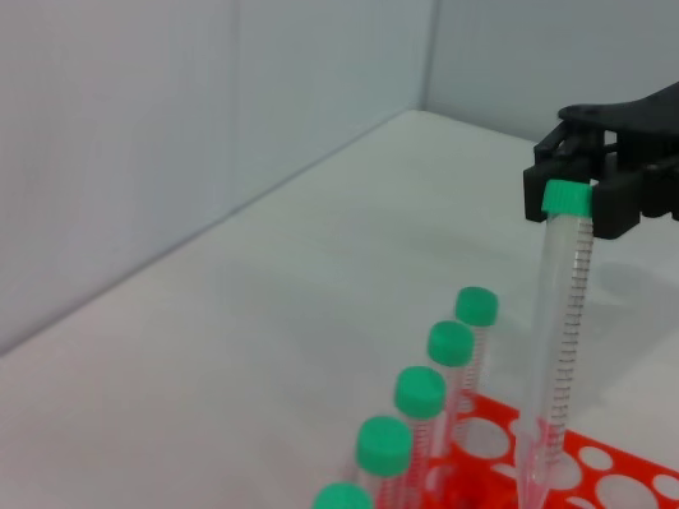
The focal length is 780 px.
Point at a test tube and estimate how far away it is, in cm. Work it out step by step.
Position in the image: (384, 438)
Endpoints: (356, 462), (410, 462)
Size in pixels = 410 - 356 = 54 px
True size ≈ 2.0 cm
Depth = focal length · true size / size in pixels = 780 · 2.0 / 54 = 28.9 cm
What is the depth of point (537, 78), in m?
0.86
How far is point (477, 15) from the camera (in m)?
0.86
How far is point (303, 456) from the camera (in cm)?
42.6
